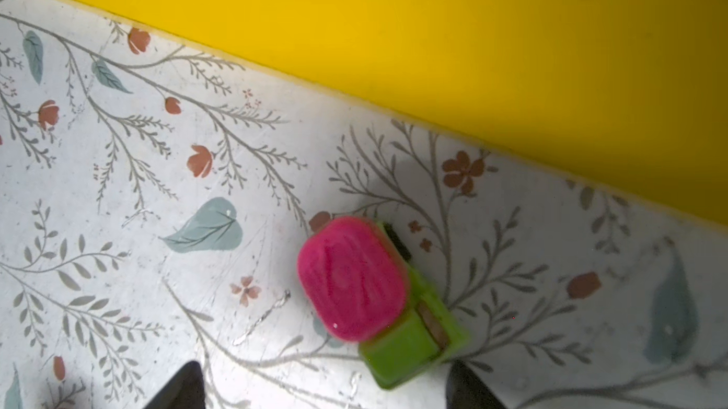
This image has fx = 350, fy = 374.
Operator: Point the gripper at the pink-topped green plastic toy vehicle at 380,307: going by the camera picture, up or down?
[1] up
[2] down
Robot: [1] up
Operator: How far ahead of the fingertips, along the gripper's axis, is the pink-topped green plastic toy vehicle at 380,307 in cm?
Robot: 0.6 cm
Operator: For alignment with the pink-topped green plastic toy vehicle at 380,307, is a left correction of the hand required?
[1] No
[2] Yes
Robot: [1] No
